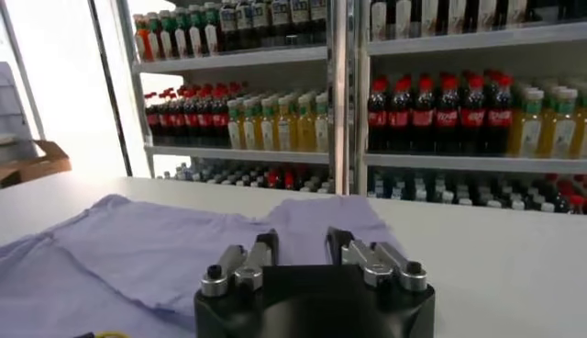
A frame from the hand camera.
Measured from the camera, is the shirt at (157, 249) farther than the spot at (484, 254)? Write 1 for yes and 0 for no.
1
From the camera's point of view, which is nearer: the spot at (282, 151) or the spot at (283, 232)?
the spot at (283, 232)
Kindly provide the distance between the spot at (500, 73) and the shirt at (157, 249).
108.1 centimetres
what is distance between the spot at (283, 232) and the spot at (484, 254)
25.6 centimetres
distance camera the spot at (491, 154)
92.0 centimetres
